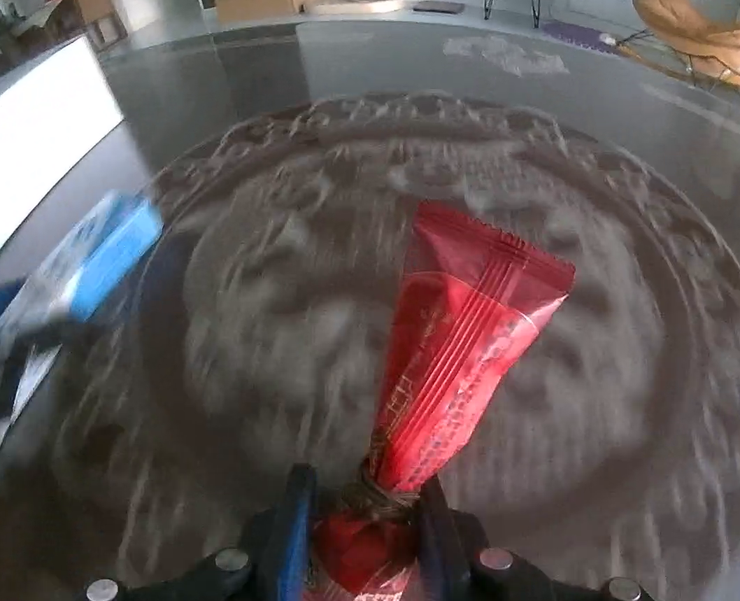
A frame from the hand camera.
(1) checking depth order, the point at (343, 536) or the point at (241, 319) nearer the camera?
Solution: the point at (343, 536)
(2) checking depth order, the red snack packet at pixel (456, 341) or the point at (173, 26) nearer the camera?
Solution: the red snack packet at pixel (456, 341)
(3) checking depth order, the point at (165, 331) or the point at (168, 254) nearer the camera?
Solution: the point at (165, 331)
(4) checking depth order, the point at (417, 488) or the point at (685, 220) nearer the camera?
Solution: the point at (417, 488)
